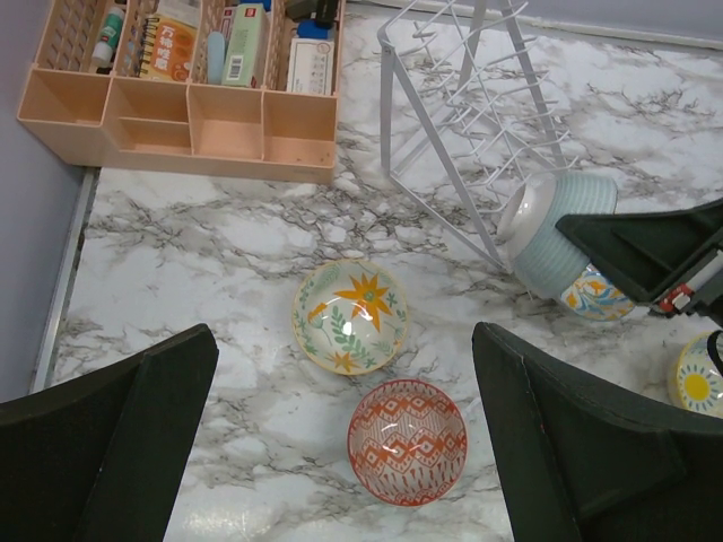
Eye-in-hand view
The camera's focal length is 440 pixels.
> Out of point (257,439) and point (311,90), which one is the farther away? Format: JSON
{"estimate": "point (311,90)"}
> Out of point (106,381) and point (179,154), which one is the farther away? Format: JSON
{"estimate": "point (179,154)"}
> What's the z-distance of point (49,360) from the camera (inches)? Format: JSON
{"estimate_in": 18.8}
> If you stretched a string from point (49,360) straight to point (257,439), how long would it be (inches)? Format: JSON
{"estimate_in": 9.6}
> what depth is point (10,220) at
(Unit: inches) Format: JSON
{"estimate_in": 17.6}
> Depth estimate for point (297,370), please. (Unit: inches) Format: JSON
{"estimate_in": 19.4}
> Please estimate how far point (297,370) lies from point (311,90). (Unit: inches) Format: JSON
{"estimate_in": 13.3}
